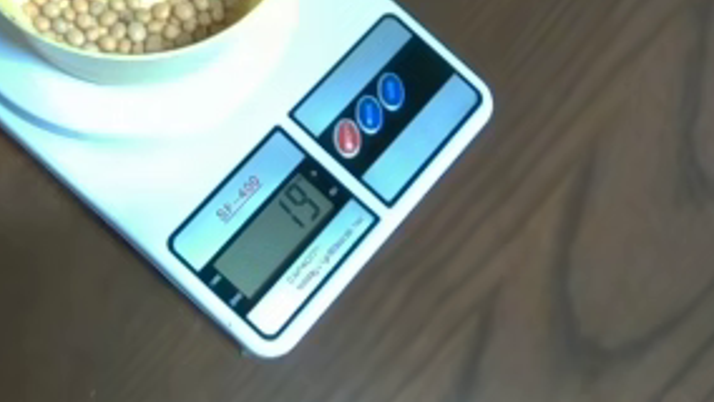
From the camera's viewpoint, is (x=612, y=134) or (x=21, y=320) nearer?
(x=21, y=320)

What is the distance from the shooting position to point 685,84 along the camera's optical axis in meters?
0.405

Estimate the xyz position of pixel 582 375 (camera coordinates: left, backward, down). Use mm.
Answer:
(-86, -344, 69)

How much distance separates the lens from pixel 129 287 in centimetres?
31.0

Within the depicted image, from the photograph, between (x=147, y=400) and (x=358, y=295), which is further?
(x=358, y=295)

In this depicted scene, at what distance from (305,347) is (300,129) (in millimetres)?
86

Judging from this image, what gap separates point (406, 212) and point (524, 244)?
0.181 ft

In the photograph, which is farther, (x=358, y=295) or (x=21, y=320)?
(x=358, y=295)

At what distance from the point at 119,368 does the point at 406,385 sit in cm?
11.1

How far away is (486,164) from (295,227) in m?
0.095

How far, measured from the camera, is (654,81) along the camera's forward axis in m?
0.401

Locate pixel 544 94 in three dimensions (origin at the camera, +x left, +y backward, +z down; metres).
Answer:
(-0.080, -0.386, -0.047)

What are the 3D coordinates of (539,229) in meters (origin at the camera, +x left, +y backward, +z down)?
(-0.073, -0.362, 0.012)

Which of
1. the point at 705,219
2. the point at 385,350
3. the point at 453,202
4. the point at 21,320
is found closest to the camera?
the point at 21,320

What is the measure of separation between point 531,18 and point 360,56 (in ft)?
0.314

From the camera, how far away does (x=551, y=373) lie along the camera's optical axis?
34.1cm

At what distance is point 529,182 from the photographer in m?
0.369

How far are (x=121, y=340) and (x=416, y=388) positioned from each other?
115 mm

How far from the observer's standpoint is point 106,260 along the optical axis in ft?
1.024

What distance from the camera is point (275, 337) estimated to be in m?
0.303

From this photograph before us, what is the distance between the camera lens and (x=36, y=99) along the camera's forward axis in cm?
28.9

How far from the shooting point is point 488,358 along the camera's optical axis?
1.105 ft

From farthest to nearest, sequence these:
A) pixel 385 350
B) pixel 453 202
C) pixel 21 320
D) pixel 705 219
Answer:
pixel 705 219, pixel 453 202, pixel 385 350, pixel 21 320
